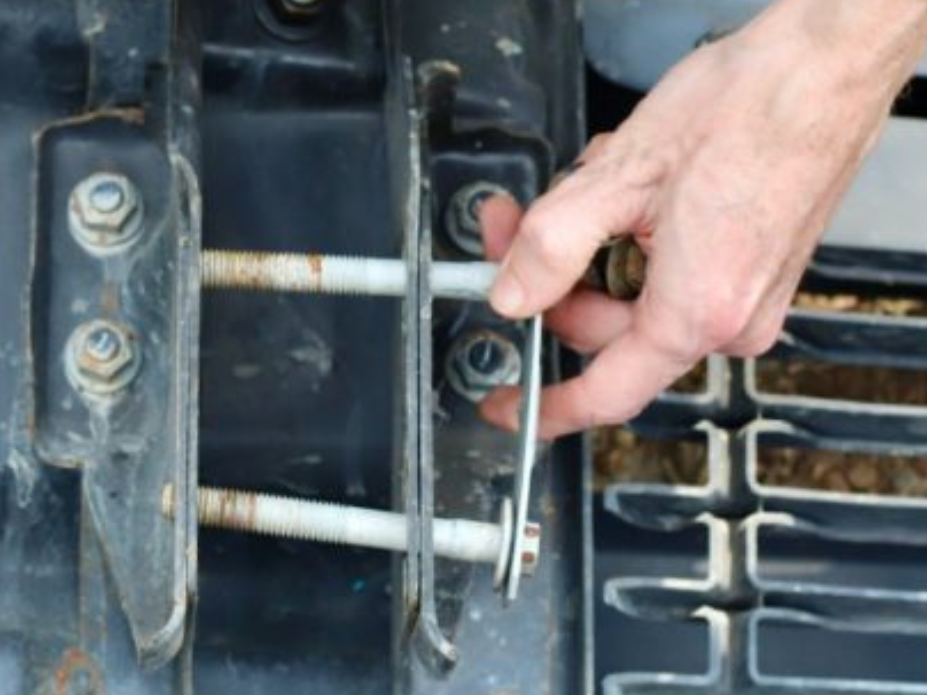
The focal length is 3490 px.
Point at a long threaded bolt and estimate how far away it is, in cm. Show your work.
Position in the image: (391, 271)
Opposite edges: (203, 276), (648, 271)
Size in the image = √((648 - 203)² + (276 - 271)²) = 445 px
Real size ≈ 13.0 cm
Distance = focal length · real size / size in the image = 3490 · 13.0 / 445 = 102.0 cm
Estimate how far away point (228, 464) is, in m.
1.074
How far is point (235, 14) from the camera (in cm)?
109.6
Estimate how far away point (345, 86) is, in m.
1.096
